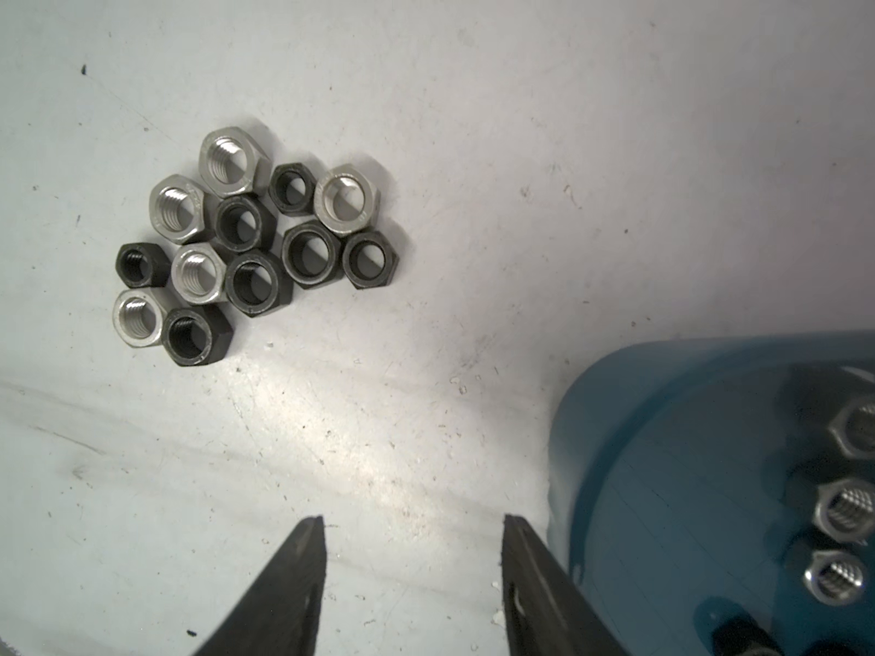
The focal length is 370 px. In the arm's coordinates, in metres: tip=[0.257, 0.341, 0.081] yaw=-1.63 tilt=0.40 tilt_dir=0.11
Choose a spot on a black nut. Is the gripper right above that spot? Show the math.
Black nut: at (198, 331)
Where the gripper would land: (430, 442)
Error right in the picture ≈ -0.103 m
Error up in the picture ≈ 0.043 m
Picture right, in the arm's axes = (cos(yaw), sin(yaw)) = (cos(-1.63), sin(-1.63)) = (-0.059, -0.998)
Picture up, in the arm's axes = (-sin(yaw), cos(yaw)) = (0.998, -0.059)
Move = error right × picture right + error up × picture up = -0.103 × (-0.059, -0.998) + 0.043 × (0.998, -0.059) = (0.049, 0.100) m
New position = tip + move = (0.257, 0.341) + (0.049, 0.100) = (0.306, 0.441) m
Length of the move = √(0.049² + 0.100²) = 0.111 m
Lined up (within 0.02 m)? 0.111 ≥ 0.02, so no
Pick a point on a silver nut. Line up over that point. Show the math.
Silver nut: at (176, 197)
Where the gripper would land: (430, 442)
Error right in the picture ≈ -0.108 m
Error up in the picture ≈ 0.096 m
Picture right, in the arm's axes = (cos(yaw), sin(yaw)) = (cos(-1.63), sin(-1.63)) = (-0.059, -0.998)
Picture up, in the arm's axes = (-sin(yaw), cos(yaw)) = (0.998, -0.059)
Move = error right × picture right + error up × picture up = -0.108 × (-0.059, -0.998) + 0.096 × (0.998, -0.059) = (0.102, 0.102) m
New position = tip + move = (0.257, 0.341) + (0.102, 0.102) = (0.359, 0.443) m
Length of the move = √(0.102² + 0.102²) = 0.144 m
Lined up to begin with (within 0.02 m)? 0.144 ≥ 0.02, so no
